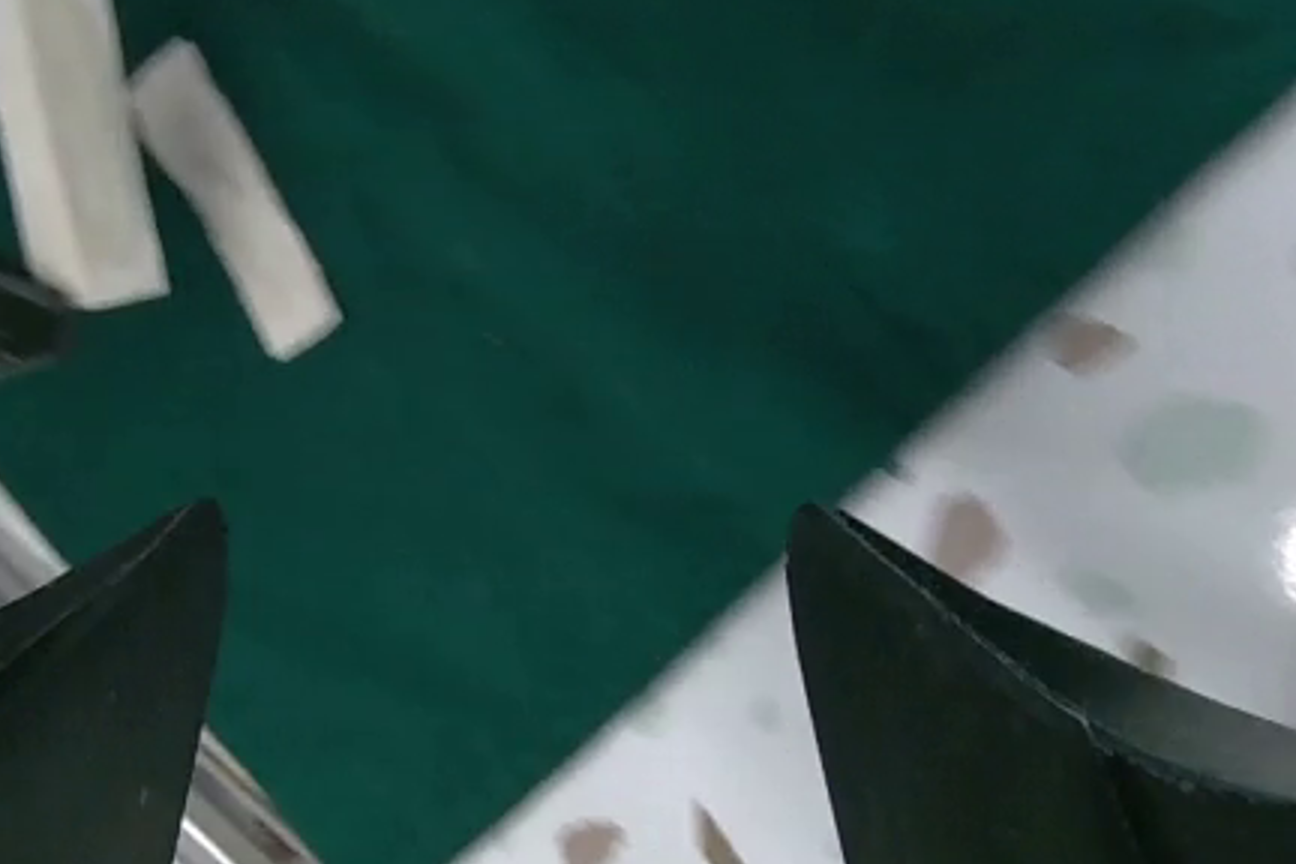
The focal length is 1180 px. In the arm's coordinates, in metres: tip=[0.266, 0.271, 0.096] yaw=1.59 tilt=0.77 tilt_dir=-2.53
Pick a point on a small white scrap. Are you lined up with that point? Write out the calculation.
Small white scrap: pixel (196, 139)
Where the gripper would land, going straight down: (716, 390)
Error right in the picture ≈ -0.124 m
Error up in the picture ≈ 0.041 m
Picture right, in the arm's axes = (cos(yaw), sin(yaw)) = (cos(1.59), sin(1.59)) = (-0.019, 1.000)
Picture up, in the arm's axes = (-sin(yaw), cos(yaw)) = (-1.000, -0.019)
Move = error right × picture right + error up × picture up = -0.124 × (-0.019, 1.000) + 0.041 × (-1.000, -0.019) = (-0.039, -0.125) m
Goal = tip + move = (0.266, 0.271) + (-0.039, -0.125) = (0.227, 0.146) m
Distance to move = √((-0.039)² + (-0.125)²) = 0.131 m
Lined up (within 0.02 m)? 0.131 ≥ 0.02, so no
